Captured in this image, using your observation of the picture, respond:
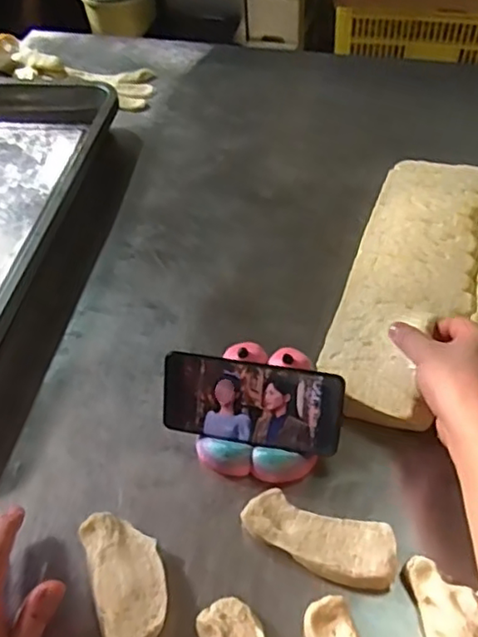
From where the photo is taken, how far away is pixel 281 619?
0.479 metres

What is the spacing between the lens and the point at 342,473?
1.864ft

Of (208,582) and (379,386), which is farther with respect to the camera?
(379,386)

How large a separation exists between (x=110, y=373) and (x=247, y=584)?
0.268 m

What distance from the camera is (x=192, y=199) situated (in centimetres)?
85.5

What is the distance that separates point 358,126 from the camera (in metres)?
0.940

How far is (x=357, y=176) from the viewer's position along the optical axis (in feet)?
2.855

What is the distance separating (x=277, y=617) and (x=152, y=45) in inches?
40.46

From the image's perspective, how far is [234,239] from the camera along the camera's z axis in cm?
79.9

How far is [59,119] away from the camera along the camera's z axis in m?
0.995

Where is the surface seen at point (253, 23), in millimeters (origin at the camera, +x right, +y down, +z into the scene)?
(56, -1079, 2334)

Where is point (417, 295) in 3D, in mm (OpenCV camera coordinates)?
(184, -24, 638)

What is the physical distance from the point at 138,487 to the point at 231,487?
85mm

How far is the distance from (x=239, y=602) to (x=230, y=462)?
12.3cm

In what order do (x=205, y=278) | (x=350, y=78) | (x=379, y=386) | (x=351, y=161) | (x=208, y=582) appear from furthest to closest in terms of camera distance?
(x=350, y=78)
(x=351, y=161)
(x=205, y=278)
(x=379, y=386)
(x=208, y=582)

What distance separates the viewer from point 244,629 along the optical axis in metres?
0.450

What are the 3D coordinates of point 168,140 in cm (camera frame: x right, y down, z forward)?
(-10.5, -26.4, 94.1)

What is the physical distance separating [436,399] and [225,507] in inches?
8.13

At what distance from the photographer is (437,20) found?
1.903m

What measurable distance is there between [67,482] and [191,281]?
287 mm

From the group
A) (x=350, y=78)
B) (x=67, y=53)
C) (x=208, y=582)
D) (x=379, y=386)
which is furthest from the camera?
(x=67, y=53)

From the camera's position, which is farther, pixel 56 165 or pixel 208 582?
pixel 56 165

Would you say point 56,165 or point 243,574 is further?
point 56,165
